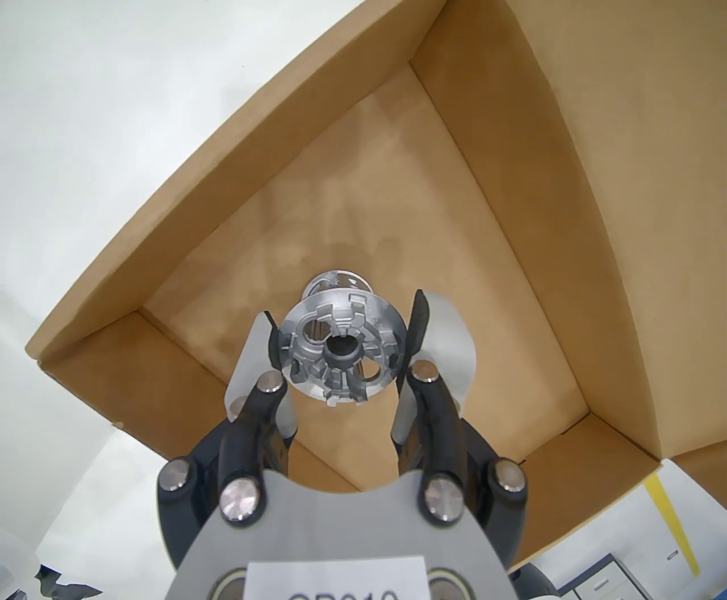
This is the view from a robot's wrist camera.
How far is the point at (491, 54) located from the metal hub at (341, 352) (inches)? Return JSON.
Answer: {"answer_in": 4.9}
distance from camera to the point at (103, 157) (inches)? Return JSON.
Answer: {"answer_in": 5.3}
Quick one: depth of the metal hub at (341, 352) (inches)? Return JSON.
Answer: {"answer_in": 4.3}
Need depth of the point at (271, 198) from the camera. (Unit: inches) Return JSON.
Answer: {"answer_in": 5.8}
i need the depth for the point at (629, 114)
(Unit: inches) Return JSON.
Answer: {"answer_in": 3.1}
